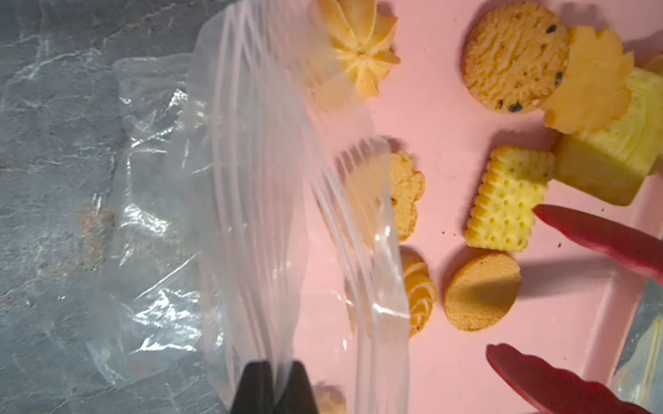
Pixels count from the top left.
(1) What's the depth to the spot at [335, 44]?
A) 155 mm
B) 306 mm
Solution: A) 155 mm
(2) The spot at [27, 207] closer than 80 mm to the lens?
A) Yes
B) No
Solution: B) No
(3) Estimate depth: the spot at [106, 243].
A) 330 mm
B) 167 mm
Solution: B) 167 mm
